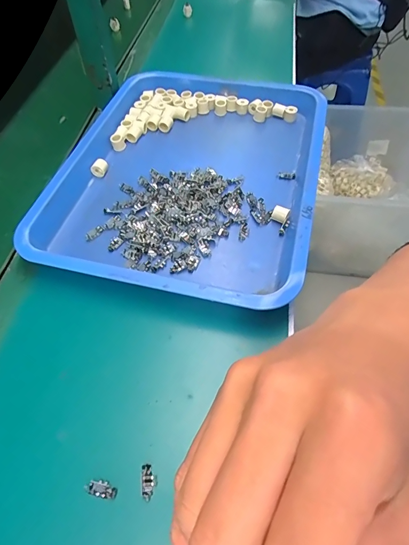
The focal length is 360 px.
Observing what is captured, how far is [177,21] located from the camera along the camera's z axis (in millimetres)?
908

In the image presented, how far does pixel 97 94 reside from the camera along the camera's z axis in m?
0.674

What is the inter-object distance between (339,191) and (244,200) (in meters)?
0.959

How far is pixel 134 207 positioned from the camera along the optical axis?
49.0 centimetres

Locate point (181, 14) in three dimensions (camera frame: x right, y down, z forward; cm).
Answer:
(-5.8, -64.2, 89.9)

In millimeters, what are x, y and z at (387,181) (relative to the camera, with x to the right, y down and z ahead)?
(668, -331, 1316)

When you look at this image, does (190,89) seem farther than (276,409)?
Yes

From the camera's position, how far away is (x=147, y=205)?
19.22 inches

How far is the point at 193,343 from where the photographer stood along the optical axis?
39.2cm

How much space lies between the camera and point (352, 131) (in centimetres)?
134.1

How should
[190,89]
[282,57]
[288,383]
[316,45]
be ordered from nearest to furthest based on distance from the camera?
[288,383]
[190,89]
[282,57]
[316,45]

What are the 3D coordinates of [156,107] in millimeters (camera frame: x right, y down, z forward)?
(-82, -279, 610)

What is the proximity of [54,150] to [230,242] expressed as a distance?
354 mm

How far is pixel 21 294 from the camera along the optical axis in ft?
1.390

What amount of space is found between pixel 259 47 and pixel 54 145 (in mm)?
628

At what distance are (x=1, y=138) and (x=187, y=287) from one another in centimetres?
47.2

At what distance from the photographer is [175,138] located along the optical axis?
598mm

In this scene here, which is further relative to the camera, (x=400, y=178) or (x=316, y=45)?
(x=400, y=178)

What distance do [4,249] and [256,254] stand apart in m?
0.328

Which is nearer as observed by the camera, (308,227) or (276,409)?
(276,409)

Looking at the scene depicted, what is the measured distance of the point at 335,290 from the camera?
51.50 inches

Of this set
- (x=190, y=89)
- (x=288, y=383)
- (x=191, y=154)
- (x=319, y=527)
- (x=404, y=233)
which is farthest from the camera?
(x=404, y=233)

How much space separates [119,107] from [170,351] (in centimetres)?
42.0
